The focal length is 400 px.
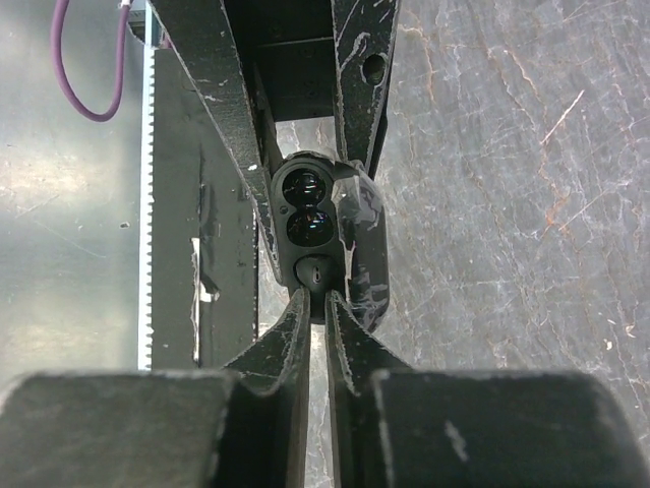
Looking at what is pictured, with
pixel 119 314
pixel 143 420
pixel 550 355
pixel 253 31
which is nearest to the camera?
pixel 143 420

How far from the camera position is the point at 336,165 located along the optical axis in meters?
0.139

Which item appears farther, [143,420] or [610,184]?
[610,184]

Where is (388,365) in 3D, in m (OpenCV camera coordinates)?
(0.013, 0.025, 0.081)

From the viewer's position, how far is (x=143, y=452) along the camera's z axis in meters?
0.034

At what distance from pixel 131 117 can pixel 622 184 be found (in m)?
0.517

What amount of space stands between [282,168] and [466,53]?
1.187ft

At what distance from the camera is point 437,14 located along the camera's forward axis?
416 mm

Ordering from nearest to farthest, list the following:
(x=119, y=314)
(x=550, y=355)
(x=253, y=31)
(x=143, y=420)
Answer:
1. (x=143, y=420)
2. (x=253, y=31)
3. (x=550, y=355)
4. (x=119, y=314)

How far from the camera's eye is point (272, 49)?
0.470ft

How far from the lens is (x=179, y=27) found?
4.45 inches

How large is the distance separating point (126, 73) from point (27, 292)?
26.6cm

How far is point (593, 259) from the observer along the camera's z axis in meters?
0.393

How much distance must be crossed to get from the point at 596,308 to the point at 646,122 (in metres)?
0.192

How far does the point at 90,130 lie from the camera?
17.24 inches

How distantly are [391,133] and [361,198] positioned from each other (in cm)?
29.8

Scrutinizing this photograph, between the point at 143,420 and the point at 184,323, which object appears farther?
the point at 184,323

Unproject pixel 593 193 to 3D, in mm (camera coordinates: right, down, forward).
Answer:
(269, -50, 395)

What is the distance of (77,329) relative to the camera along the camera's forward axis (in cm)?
42.9

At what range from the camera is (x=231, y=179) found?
16.67 inches

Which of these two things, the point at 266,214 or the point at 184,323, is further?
the point at 184,323

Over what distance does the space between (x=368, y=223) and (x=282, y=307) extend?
42 millimetres

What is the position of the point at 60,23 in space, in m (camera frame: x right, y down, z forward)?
(-0.208, -0.173, 0.309)
